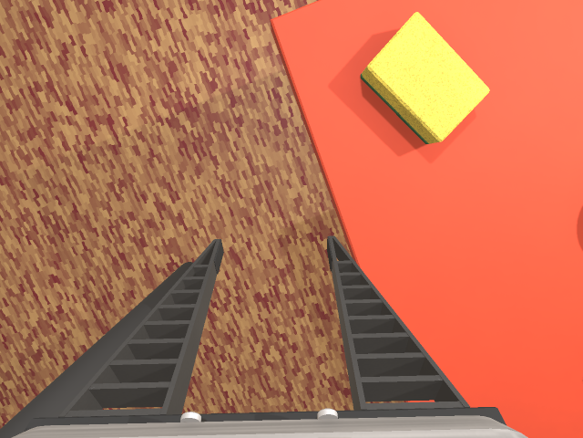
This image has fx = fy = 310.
<question>What direction, left or right, puts the gripper in line with the sponge near (x=424, y=80)?</question>
<answer>right</answer>
<question>Along the gripper's pointing direction, would the sponge near (x=424, y=80) lie beyond a 30 cm advance?</question>
<answer>No</answer>
<question>does the point at (x=570, y=328) fall within 64 cm of gripper tips</question>
<answer>Yes</answer>
<question>How far does the camera sit from the point at (x=352, y=178), in centimeters?</question>
<answer>33.3</answer>
